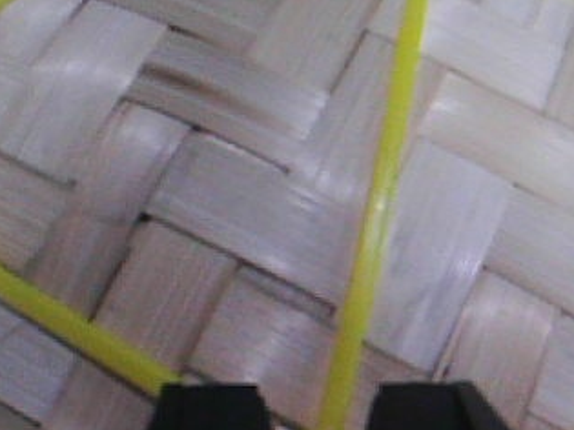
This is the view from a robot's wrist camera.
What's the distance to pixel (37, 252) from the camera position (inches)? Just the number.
5.6
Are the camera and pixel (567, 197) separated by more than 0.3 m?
No
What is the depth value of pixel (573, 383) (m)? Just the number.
0.141
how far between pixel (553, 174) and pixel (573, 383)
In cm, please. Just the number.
3.6
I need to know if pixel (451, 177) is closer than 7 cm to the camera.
No
